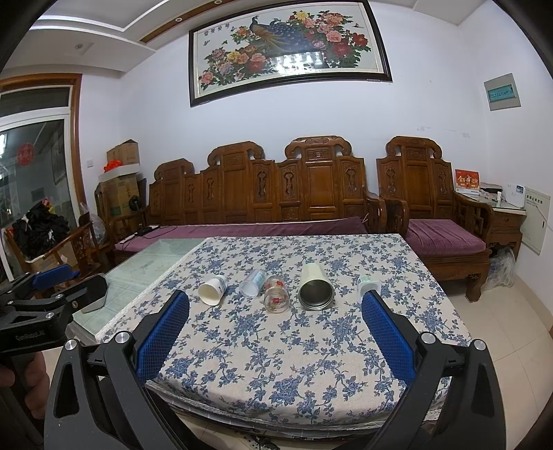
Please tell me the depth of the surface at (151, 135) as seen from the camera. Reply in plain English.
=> I'd estimate 6 ft.
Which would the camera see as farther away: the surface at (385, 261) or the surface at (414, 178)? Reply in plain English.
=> The farther one is the surface at (414, 178).
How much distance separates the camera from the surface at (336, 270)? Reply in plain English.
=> I'd say 2 ft.
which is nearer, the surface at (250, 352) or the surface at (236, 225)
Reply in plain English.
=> The surface at (250, 352), I think.
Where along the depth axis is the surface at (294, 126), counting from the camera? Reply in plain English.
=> Estimated at 5 ft.
